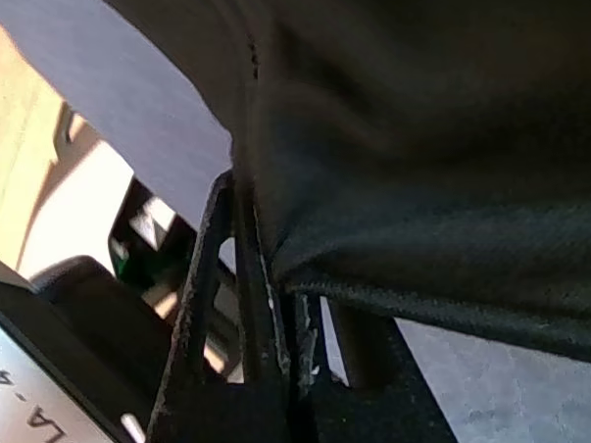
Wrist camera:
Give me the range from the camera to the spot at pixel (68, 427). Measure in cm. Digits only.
32.3
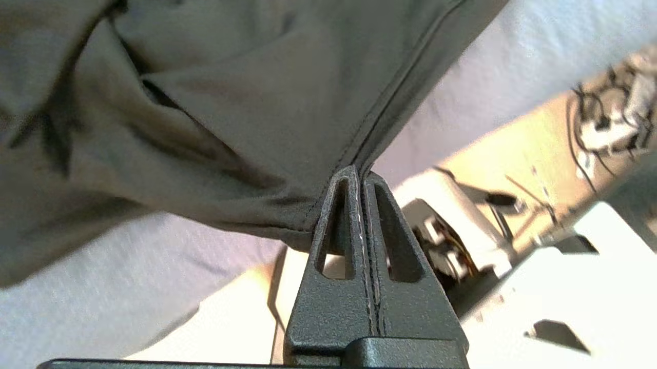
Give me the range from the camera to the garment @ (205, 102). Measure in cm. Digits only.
19.2
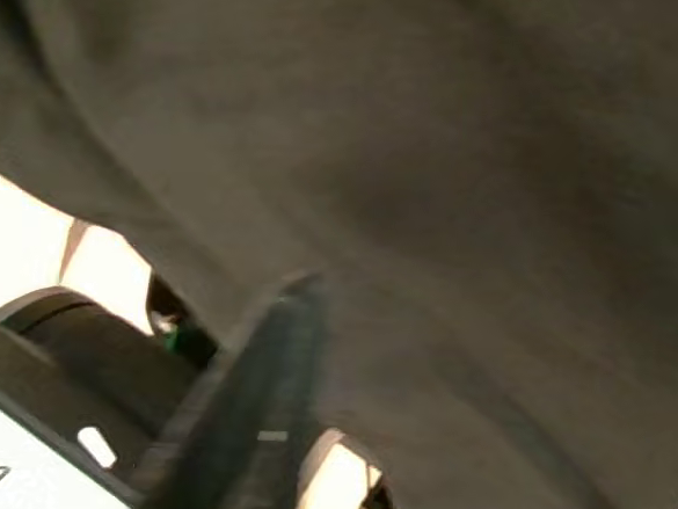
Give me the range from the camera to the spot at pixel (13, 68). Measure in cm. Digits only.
15.9
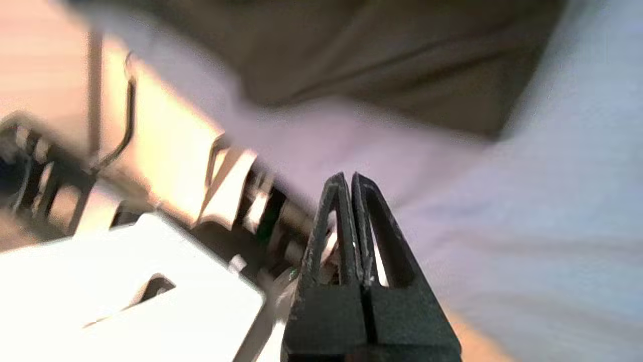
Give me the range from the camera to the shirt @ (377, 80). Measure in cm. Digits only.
18.7
